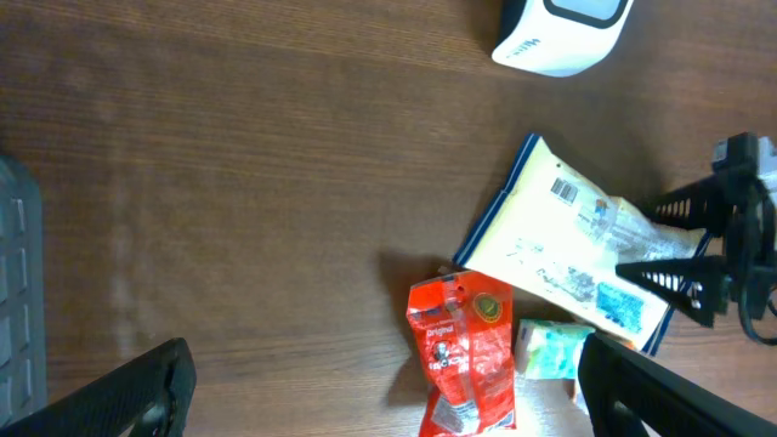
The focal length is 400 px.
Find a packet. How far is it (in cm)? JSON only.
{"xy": [459, 304], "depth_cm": 34.5}
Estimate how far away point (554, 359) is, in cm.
38.2
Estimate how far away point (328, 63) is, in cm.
32.8
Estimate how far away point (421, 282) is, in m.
0.354
